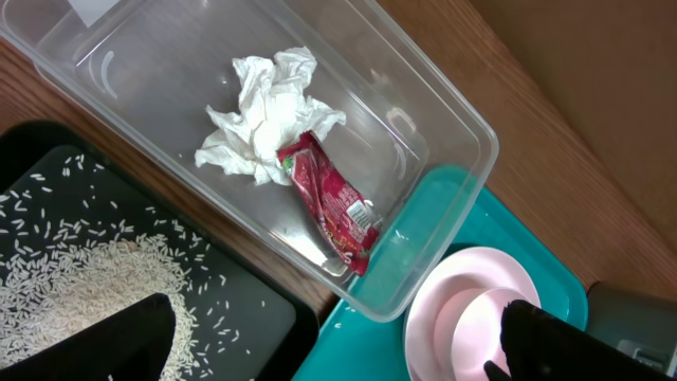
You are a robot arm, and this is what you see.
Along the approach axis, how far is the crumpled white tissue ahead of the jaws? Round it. 20 centimetres.
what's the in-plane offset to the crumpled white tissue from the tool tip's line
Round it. 6 centimetres left, then 1 centimetre up.
